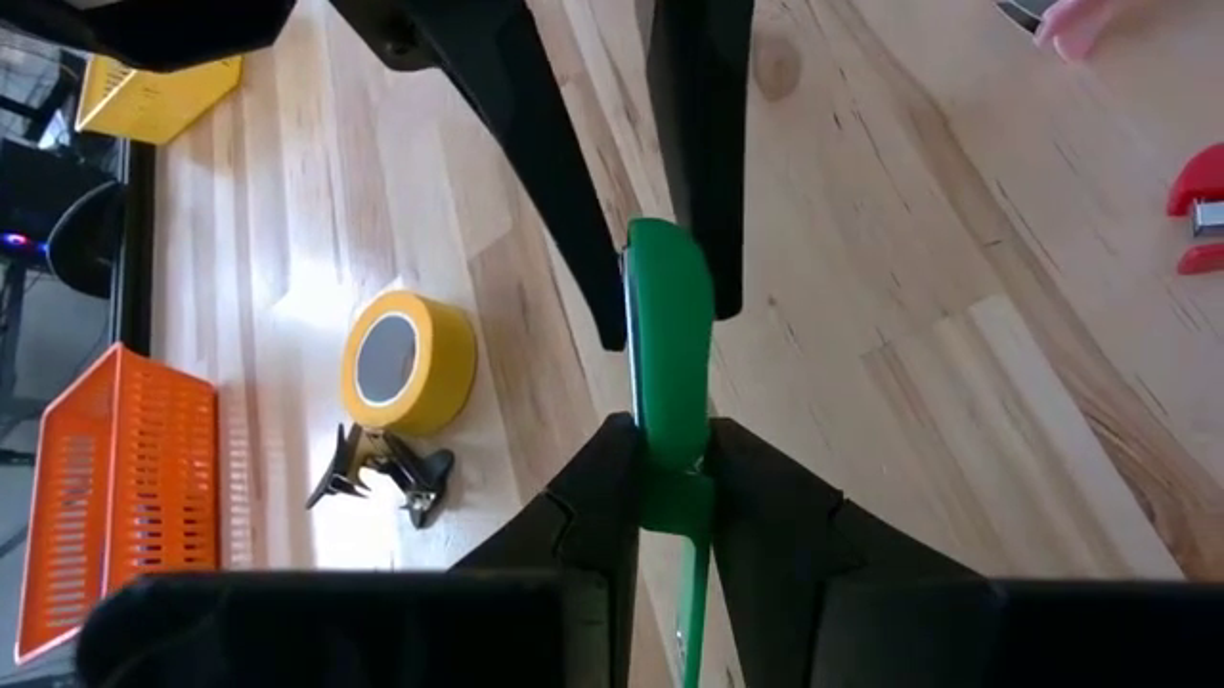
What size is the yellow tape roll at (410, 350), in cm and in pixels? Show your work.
True size ≈ 5.6 cm
Edge pixels: (397, 428), (422, 296)
Size in pixels = √((422 − 397)² + (428 − 296)²) = 134 px
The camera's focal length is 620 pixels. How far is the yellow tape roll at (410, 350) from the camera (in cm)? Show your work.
Depth = focal length × true size / size in pixels = 620 × 5.6 / 134 = 25.9 cm
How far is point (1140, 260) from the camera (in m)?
0.150
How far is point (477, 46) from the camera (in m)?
0.091
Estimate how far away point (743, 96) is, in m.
0.095
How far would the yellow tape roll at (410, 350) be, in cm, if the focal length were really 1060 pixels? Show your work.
Depth = focal length × true size / size in pixels = 1060 × 5.6 / 134 = 44.3 cm
